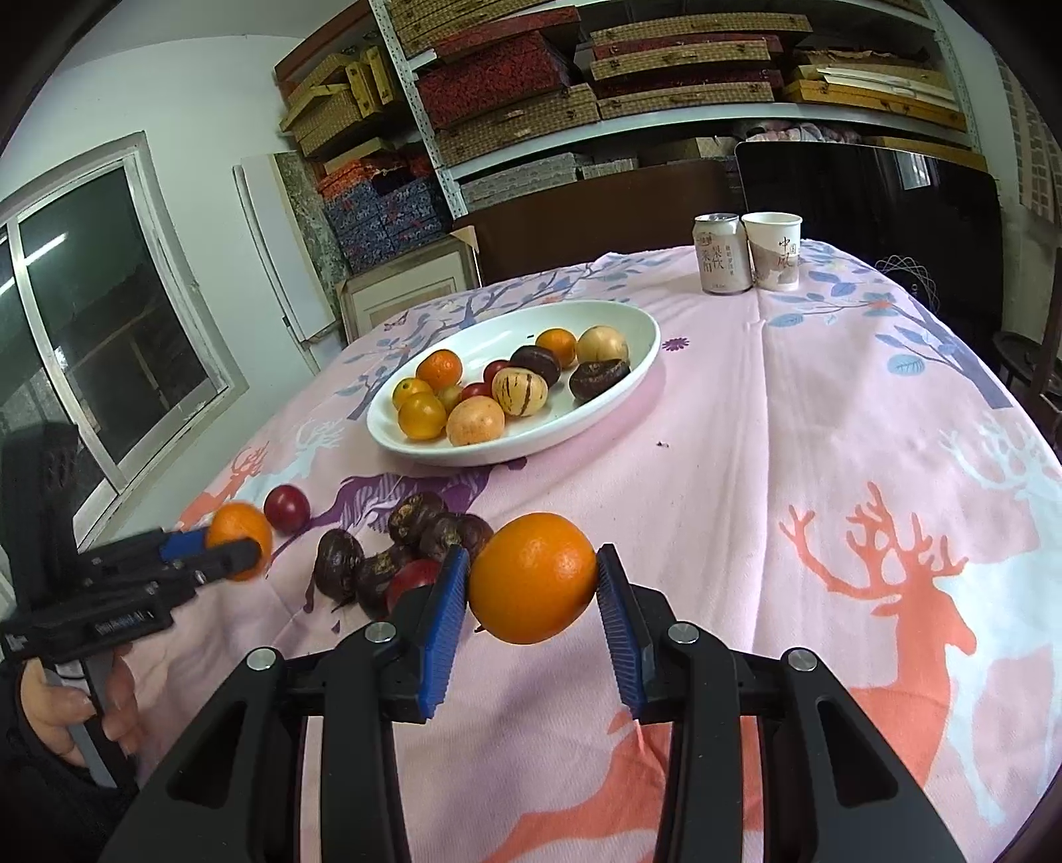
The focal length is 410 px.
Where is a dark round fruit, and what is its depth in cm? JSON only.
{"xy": [532, 358], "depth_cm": 30.0}
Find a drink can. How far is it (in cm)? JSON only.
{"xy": [721, 243], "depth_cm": 37.0}
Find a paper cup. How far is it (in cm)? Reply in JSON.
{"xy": [772, 232], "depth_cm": 32.9}
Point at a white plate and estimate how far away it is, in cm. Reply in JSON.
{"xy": [492, 340], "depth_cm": 43.4}
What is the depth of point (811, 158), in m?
0.670
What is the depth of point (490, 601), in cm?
10.8
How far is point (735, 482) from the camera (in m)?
0.199
